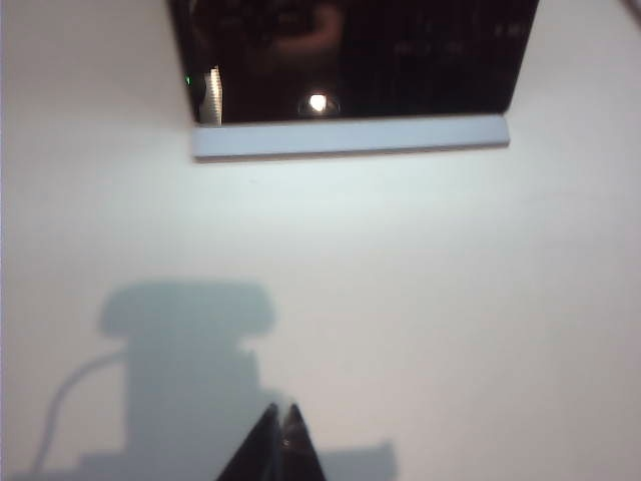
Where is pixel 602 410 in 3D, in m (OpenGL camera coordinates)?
(0.151, -0.093, -0.251)

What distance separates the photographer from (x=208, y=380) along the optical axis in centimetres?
23.7

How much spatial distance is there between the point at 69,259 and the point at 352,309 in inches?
6.14

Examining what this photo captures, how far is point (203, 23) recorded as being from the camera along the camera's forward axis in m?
0.237

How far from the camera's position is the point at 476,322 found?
0.855ft

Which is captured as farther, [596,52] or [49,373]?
[596,52]

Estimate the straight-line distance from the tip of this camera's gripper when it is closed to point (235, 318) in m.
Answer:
0.158

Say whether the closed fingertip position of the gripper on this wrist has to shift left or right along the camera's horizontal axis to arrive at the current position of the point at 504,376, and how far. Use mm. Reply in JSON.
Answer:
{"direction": "right", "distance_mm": 106}

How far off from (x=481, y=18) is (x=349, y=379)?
208 mm

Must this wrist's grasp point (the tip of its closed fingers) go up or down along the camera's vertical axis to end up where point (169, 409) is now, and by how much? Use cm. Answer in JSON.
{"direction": "down", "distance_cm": 4.7}

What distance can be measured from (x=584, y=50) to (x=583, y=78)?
0.023m

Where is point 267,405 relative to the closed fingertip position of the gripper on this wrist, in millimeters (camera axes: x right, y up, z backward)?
(-22, -47, -142)

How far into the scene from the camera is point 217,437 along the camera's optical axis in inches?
9.05

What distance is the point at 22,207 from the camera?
0.252m

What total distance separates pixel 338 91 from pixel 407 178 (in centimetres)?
6.7

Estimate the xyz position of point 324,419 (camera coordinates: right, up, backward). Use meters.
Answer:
(-0.003, -0.092, -0.237)

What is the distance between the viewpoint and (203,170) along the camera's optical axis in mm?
268

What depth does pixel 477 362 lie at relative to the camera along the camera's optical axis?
0.833 ft

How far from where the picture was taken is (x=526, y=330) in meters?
0.262

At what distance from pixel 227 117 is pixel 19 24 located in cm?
14.7

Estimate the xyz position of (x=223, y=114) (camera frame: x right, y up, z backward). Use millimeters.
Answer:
(-62, 75, -270)

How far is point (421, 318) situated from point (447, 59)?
0.149 meters

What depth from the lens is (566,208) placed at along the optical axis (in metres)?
0.286
